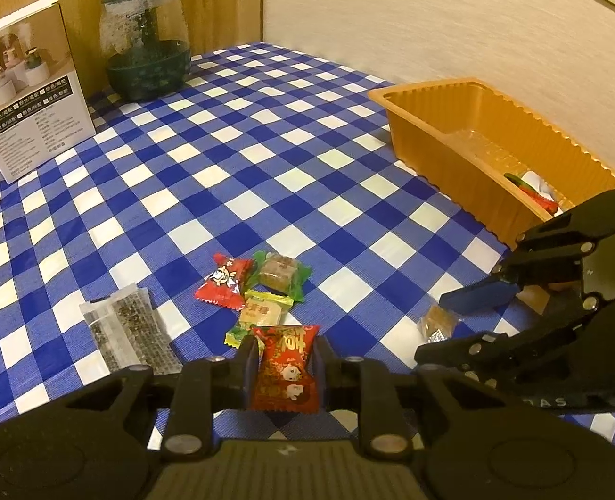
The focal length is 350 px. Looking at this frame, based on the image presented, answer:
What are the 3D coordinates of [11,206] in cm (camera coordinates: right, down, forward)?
(-31.4, -4.9, 27.4)

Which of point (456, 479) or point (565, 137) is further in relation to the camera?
point (565, 137)

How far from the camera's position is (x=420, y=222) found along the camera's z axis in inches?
11.29

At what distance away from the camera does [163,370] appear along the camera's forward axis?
17.3cm

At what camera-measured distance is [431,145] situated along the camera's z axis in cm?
28.4

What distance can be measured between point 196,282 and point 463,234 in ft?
0.72

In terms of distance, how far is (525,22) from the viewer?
0.30 meters

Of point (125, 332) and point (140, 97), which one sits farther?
point (140, 97)

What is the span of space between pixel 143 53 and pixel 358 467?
47.6 cm

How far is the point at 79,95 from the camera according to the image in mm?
316

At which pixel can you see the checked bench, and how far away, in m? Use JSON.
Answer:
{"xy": [210, 158], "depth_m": 0.334}

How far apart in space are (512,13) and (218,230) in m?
0.43

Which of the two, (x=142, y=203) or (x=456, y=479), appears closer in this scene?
(x=456, y=479)

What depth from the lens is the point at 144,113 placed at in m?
0.40

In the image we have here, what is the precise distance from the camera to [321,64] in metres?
0.53

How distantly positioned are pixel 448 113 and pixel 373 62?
19.3 cm

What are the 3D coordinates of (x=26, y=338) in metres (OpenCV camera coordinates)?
(-0.200, 0.063, 0.187)

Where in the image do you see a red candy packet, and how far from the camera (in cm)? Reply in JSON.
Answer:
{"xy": [285, 369], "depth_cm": 14.1}

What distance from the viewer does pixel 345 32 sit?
1.649ft
